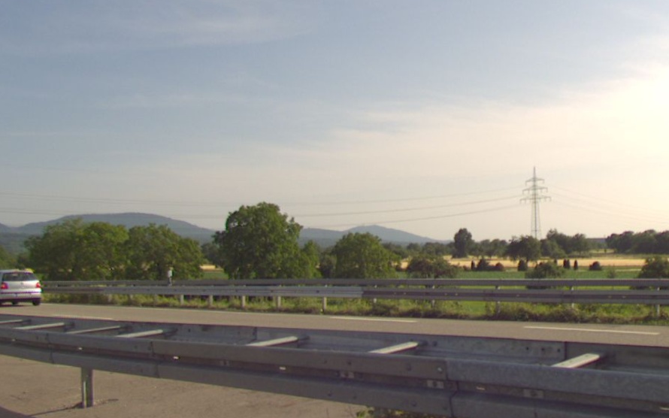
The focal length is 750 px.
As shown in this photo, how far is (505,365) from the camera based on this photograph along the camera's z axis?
918 cm

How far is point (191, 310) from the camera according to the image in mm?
28315

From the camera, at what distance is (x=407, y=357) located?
34.6ft

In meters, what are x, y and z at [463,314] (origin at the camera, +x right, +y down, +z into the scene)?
(3.81, 2.98, 21.31)

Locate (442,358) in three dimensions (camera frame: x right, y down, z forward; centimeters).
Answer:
(153, 202, 1015)

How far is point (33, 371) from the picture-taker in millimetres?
10618

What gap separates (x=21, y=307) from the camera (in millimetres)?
29580

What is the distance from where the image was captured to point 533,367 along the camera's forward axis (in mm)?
8949

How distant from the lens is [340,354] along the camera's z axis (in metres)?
11.0

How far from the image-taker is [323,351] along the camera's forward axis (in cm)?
1154

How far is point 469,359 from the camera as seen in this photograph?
9925 millimetres
